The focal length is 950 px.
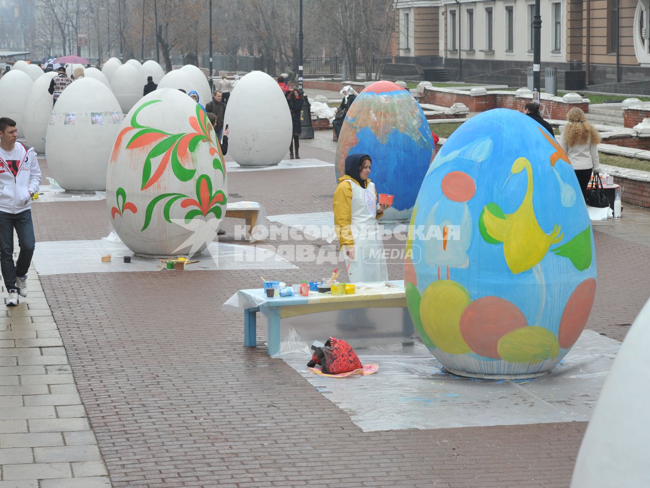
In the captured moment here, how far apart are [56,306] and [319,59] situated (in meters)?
61.0

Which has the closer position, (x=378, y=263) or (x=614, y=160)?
(x=378, y=263)

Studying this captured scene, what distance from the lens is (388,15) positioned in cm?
5527

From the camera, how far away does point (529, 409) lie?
6.78 metres

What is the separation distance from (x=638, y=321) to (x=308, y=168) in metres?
19.2

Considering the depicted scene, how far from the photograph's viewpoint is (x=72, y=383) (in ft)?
24.1

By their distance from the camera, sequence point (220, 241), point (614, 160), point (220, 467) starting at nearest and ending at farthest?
1. point (220, 467)
2. point (220, 241)
3. point (614, 160)

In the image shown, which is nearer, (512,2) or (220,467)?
(220,467)

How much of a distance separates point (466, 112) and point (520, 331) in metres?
26.5

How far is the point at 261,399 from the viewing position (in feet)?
23.0

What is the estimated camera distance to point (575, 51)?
4424 cm

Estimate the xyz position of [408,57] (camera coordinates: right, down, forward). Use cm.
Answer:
(540, -1195, 6110)

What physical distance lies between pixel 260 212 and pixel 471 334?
23.2 ft

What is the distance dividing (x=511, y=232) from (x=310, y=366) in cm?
200

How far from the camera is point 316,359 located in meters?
7.79

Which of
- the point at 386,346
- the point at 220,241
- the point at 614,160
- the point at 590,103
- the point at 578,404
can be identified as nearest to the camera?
the point at 578,404

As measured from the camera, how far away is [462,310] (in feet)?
23.5

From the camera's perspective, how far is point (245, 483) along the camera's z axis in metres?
5.48

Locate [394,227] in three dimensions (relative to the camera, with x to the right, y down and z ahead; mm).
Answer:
(1073, -246, 14600)

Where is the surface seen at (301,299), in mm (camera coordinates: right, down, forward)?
(-200, 472, 8154)

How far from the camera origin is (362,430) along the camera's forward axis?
6.37 m

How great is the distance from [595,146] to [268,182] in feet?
25.9

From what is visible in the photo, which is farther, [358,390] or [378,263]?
[378,263]
